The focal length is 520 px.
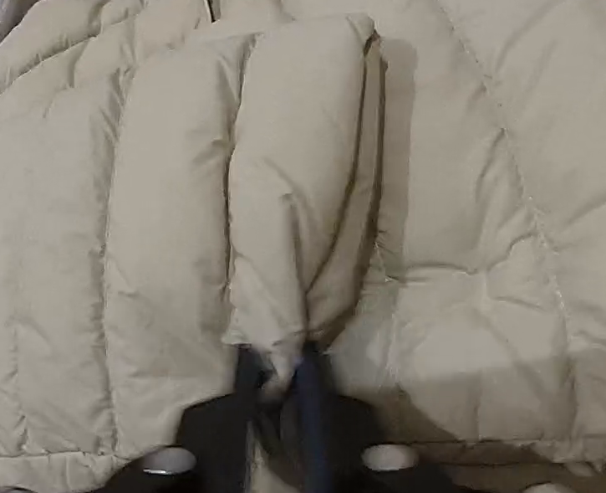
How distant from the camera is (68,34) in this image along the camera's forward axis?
0.766 ft

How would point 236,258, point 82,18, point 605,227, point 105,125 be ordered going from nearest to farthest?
point 605,227 → point 236,258 → point 105,125 → point 82,18

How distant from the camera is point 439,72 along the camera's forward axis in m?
0.139

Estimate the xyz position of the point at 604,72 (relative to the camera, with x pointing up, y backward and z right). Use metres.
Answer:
(0.042, -0.107, 0.075)

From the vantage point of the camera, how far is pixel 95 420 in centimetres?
13.5

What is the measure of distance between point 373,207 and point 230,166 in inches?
1.50

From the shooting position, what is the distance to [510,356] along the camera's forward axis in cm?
11.0

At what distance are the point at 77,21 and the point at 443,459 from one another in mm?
255

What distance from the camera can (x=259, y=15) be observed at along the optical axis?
6.87 inches

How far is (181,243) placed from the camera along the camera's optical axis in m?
0.125

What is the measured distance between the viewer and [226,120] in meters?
0.131

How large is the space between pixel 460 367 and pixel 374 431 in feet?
0.113

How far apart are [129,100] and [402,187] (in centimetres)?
8.5

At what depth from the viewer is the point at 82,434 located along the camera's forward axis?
0.451 ft

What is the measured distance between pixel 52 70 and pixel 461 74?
20.1 centimetres

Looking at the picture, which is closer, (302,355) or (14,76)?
(302,355)

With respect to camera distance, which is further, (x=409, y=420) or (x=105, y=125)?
(x=105, y=125)

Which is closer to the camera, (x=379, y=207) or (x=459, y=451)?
(x=459, y=451)

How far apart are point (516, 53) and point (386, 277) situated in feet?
0.233

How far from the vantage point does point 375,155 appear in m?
0.133

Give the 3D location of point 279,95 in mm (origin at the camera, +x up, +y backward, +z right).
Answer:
(38, -127, -6)

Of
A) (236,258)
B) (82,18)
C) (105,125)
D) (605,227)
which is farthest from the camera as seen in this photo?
(82,18)

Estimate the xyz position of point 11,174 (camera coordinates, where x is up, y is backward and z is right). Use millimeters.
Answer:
(26, -170, -108)
